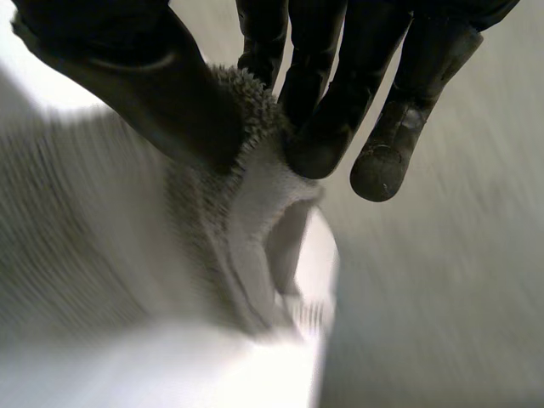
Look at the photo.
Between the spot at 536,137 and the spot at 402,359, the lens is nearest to the spot at 536,137.
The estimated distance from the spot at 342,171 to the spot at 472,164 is 20.6 centimetres.
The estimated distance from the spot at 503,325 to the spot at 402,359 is 21.2 centimetres.
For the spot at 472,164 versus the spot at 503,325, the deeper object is the spot at 503,325.
